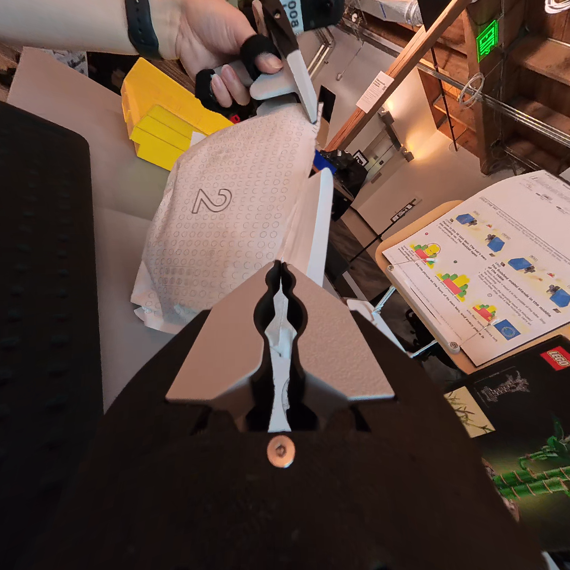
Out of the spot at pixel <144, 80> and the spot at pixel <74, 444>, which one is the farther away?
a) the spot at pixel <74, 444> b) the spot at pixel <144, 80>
b)

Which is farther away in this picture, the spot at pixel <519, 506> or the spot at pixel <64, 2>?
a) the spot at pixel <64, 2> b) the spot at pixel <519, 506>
b)

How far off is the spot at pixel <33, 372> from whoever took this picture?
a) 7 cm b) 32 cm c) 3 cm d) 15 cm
d)

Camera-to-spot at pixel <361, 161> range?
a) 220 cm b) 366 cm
b)

